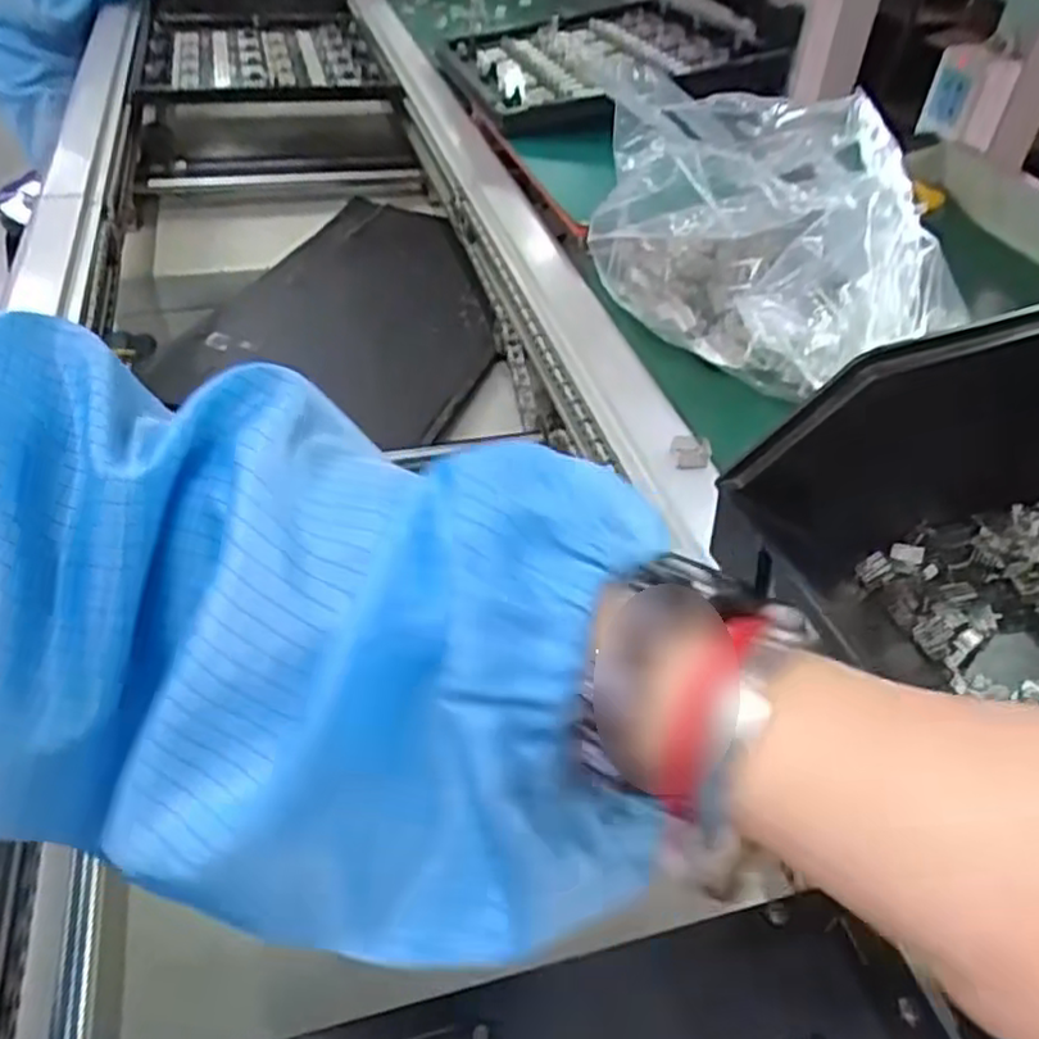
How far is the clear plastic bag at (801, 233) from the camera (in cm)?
43.4
